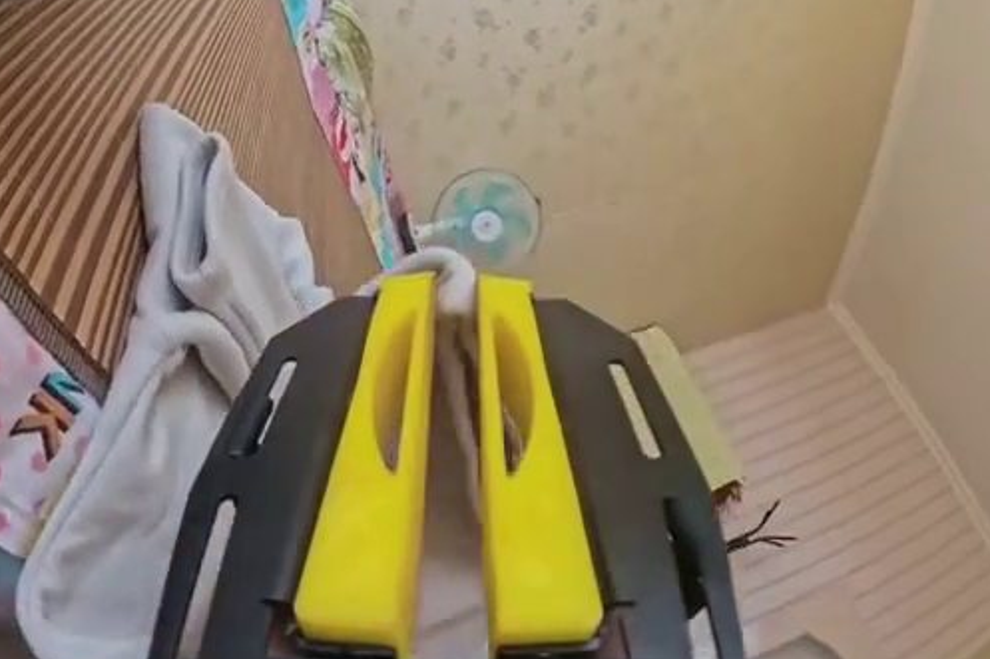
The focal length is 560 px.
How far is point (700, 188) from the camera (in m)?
2.343
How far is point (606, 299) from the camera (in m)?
2.721
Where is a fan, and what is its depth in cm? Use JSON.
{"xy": [493, 219], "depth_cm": 189.4}
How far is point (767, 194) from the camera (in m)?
2.440
